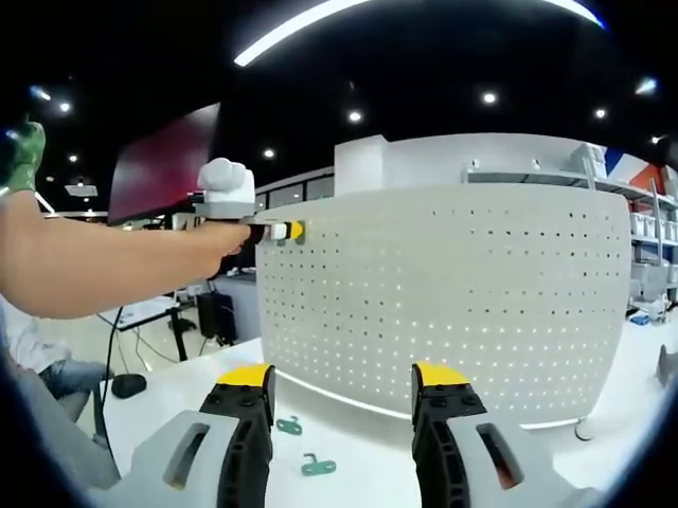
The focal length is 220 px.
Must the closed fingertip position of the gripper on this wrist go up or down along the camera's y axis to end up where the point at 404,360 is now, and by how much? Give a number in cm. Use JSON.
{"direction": "down", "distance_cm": 9.4}

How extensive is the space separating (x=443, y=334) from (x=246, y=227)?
0.299 meters

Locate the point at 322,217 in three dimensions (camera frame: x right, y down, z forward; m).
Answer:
(-0.034, -0.074, 0.370)

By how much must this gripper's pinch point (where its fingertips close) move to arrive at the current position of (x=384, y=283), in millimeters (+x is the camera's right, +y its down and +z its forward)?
(48, -24, 192)

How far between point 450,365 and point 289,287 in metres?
0.314

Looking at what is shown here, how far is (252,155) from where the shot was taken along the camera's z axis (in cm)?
360.0

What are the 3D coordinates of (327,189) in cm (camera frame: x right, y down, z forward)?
(-27.0, -128.0, 383.9)

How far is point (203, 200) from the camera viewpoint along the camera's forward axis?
0.226 meters

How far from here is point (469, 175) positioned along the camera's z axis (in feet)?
5.882

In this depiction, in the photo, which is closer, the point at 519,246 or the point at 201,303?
the point at 519,246

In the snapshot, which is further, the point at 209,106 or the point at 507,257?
the point at 209,106

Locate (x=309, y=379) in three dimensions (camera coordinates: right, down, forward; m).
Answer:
(-0.068, 0.241, 0.409)

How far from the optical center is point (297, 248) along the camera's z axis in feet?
1.324

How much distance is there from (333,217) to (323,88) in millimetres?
2799

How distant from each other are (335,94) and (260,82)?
0.988 m

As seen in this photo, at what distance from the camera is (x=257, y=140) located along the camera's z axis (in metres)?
3.188

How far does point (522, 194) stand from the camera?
0.209 meters

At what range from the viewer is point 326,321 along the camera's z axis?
1.238 feet

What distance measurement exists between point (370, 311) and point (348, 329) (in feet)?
0.176

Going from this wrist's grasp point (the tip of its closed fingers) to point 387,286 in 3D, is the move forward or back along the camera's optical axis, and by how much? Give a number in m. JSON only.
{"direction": "forward", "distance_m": 0.190}

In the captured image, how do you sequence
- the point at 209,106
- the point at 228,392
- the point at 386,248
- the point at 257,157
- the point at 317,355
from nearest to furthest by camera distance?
the point at 228,392 < the point at 386,248 < the point at 317,355 < the point at 209,106 < the point at 257,157

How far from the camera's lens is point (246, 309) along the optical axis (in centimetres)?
225.5

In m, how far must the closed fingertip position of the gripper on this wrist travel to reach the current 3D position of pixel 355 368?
0.258

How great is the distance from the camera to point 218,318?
85.04 inches

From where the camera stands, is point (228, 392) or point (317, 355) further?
point (317, 355)

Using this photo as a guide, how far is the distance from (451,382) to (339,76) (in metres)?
2.950

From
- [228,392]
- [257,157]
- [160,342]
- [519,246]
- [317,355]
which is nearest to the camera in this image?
[228,392]
